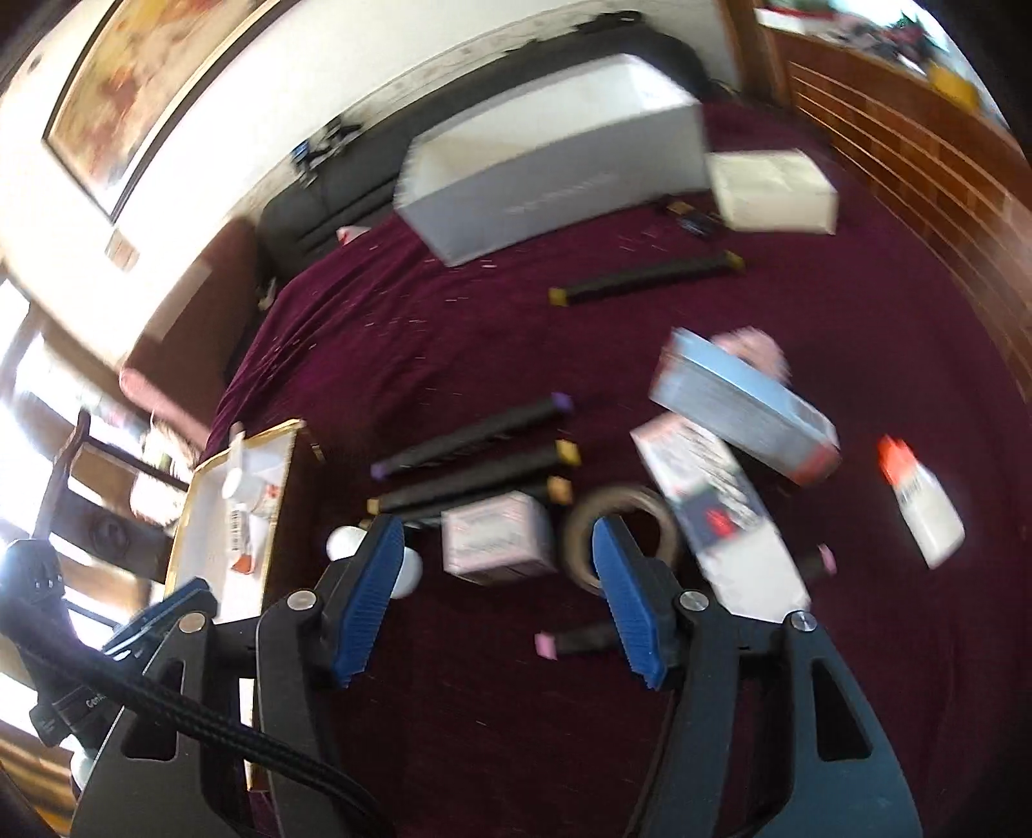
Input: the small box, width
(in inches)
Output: 1.6
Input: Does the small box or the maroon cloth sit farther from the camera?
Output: maroon cloth
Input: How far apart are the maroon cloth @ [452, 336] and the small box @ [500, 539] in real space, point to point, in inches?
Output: 7.8
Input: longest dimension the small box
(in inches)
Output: 2.2
